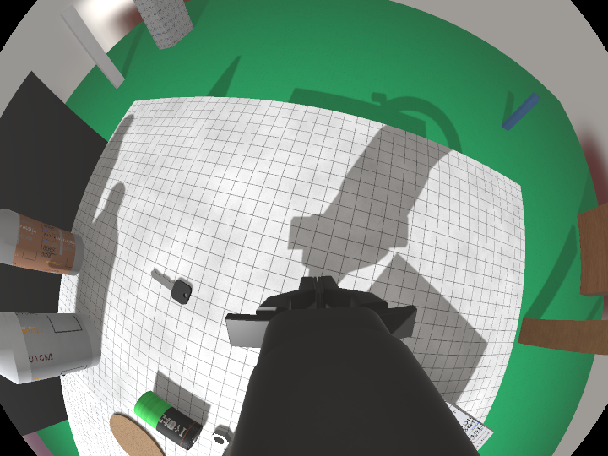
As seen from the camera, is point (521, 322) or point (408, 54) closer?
point (521, 322)

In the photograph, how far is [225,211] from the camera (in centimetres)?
18.2

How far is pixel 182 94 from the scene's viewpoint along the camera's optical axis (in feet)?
4.308

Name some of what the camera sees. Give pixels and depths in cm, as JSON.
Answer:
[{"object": "key", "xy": [175, 288], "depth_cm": 16.3}, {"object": "nut", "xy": [219, 440], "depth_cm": 12.5}, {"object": "battery", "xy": [167, 420], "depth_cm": 11.0}]

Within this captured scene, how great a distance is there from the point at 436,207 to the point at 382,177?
60mm

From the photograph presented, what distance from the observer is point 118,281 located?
16.6 cm

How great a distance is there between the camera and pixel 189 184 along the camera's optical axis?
0.190 metres

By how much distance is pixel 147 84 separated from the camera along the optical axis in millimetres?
1408

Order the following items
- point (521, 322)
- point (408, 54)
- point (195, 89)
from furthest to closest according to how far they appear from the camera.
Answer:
point (408, 54)
point (195, 89)
point (521, 322)

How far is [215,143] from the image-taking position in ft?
0.658

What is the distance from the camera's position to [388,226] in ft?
0.579

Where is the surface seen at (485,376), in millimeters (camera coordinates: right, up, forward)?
(194, -158, 135)

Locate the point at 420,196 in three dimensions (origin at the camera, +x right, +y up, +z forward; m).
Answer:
(0.109, 0.030, 0.183)

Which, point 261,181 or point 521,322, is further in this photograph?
point 521,322

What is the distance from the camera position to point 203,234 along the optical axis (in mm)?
177

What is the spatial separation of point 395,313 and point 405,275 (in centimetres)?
8.0

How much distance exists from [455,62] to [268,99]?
2094mm

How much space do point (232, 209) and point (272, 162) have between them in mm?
56
